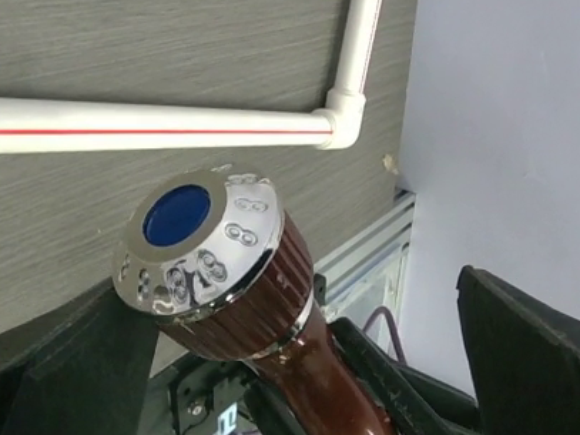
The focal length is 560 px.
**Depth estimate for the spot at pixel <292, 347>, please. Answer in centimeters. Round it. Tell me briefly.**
It's roughly 13 centimeters from the lens.

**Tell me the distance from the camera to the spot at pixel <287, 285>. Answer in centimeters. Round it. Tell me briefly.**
12 centimeters, roughly.

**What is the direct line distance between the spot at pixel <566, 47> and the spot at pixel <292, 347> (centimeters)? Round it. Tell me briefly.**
Just about 54 centimeters.

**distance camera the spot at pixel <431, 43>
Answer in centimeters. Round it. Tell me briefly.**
Looks like 63 centimeters.

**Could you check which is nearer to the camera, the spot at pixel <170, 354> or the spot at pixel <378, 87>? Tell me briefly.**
The spot at pixel <170, 354>.

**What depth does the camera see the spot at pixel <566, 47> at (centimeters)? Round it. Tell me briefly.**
Its depth is about 54 centimeters.

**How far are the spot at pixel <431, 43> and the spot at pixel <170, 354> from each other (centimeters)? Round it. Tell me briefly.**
Around 44 centimeters, point to point.

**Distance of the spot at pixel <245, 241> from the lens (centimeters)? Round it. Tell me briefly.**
Looks like 11 centimeters.

